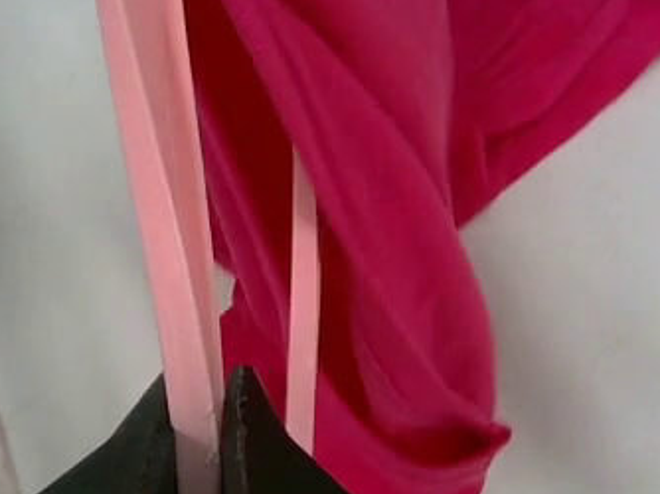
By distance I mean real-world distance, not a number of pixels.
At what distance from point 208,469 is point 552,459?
0.291m

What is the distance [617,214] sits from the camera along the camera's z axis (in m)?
0.423

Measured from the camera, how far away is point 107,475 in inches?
3.58

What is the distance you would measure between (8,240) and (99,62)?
0.470ft

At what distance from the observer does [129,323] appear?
42.4 cm

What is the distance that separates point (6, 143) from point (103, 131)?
69 mm

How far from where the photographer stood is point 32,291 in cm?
44.1

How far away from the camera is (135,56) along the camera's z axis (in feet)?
0.407

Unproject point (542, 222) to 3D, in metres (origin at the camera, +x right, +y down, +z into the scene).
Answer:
(0.110, -0.012, 0.426)

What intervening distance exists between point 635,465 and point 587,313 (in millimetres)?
76

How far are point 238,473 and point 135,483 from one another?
0.012 m

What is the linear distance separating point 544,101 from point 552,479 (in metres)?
0.201

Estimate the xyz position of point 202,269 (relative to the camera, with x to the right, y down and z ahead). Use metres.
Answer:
(-0.020, 0.004, 0.121)

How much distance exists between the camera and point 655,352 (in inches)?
15.12

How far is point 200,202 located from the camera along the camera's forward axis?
0.125 metres

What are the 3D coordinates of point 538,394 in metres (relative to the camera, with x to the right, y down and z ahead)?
(0.098, 0.070, 0.380)

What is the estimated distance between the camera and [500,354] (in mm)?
391

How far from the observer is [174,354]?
115 millimetres
